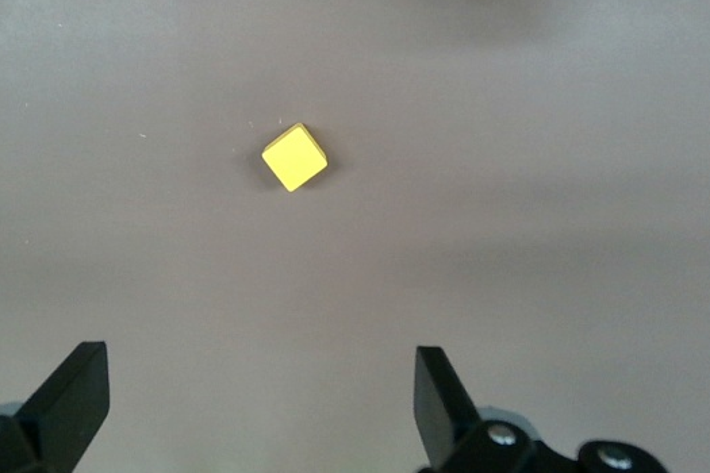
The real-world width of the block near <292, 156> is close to 51 millimetres.
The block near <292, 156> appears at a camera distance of 529 millimetres.
